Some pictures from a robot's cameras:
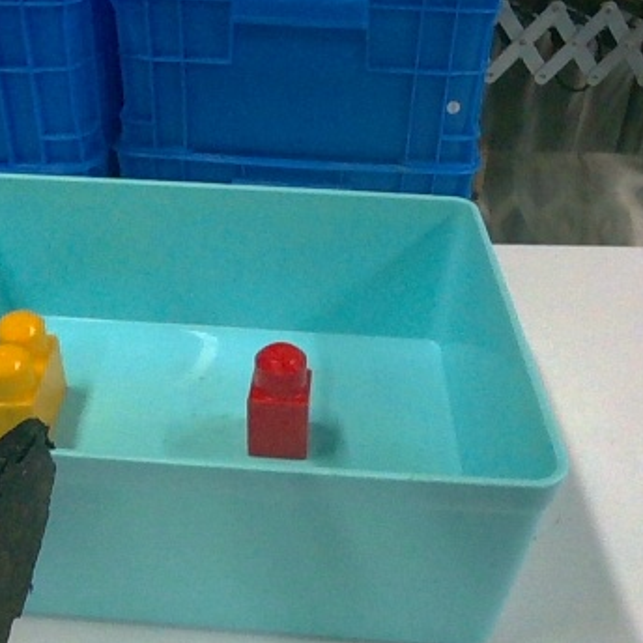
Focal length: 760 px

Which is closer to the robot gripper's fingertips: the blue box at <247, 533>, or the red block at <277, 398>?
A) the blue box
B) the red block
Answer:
A) the blue box
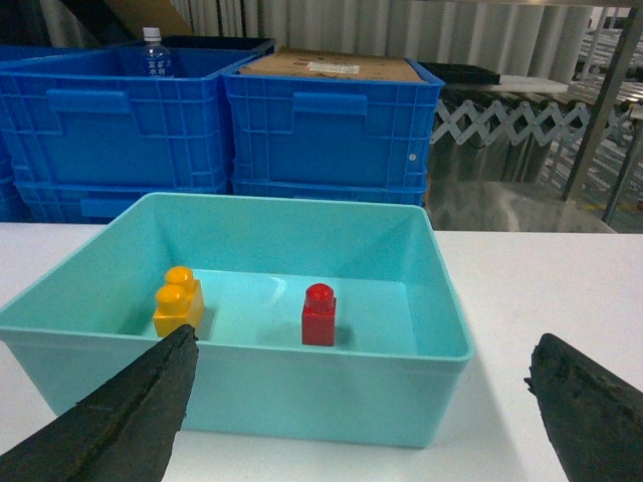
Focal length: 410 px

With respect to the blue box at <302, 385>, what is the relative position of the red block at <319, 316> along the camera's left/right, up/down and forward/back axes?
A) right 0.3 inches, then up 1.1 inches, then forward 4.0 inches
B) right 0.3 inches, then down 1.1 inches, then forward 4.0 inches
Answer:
A) right 0.3 inches, then up 1.1 inches, then forward 4.0 inches
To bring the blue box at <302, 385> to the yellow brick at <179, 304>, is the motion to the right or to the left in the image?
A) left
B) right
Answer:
A) left
